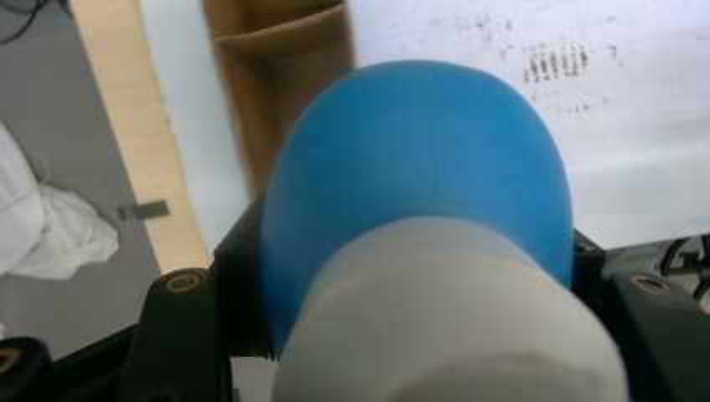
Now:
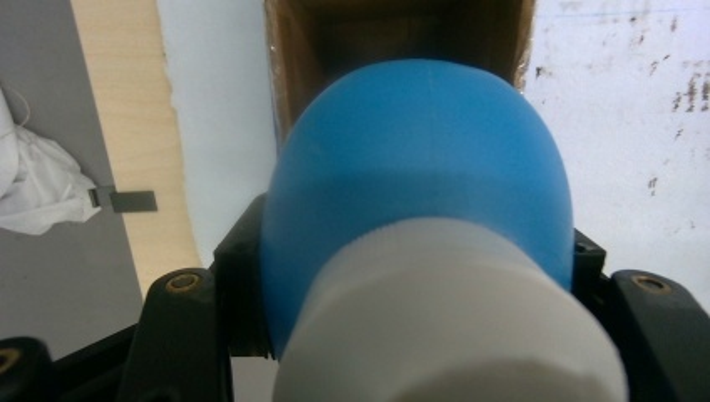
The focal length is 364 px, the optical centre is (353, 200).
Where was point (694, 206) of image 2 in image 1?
[560, 149]
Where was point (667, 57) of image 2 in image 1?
[510, 47]
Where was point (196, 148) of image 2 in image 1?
[193, 162]
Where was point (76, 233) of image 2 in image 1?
[99, 272]
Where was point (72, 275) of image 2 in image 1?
[100, 312]
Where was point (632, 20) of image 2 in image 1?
[479, 26]
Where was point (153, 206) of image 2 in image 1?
[166, 211]
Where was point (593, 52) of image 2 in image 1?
[459, 51]
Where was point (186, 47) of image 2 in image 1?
[177, 91]
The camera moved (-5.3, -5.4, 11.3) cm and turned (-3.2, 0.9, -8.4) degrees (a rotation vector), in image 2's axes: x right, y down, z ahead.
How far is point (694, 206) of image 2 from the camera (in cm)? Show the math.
In image 1: (560, 149)
Lens distortion: small
With the camera's turn undone = (560, 149) rotated by (3.2, -0.9, 8.4) degrees = (561, 159)
Parallax in x = 561 - 694 = -133 px
Pixels from centre = 561 - 353 = 208 px
Depth = (focal length × move right - pixels from centre × move ahead) / parallax = (364 × (-5.3) - 208 × 11.3) / (-133) = (-1929.2 - 2350.4) / (-133) = -4279.6 / (-133) = 32.2 cm
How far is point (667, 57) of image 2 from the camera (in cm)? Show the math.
In image 1: (510, 47)
Lens distortion: small
With the camera's turn undone = (510, 47) rotated by (3.2, -0.9, 8.4) degrees = (529, 49)
Parallax in x = 529 - 667 = -138 px
Pixels from centre = 529 - 353 = 176 px
Depth = (focal length × move right - pixels from centre × move ahead) / parallax = (364 × (-5.3) - 176 × 11.3) / (-138) = (-1929.2 - 1988.8) / (-138) = -3918 / (-138) = 28.4 cm
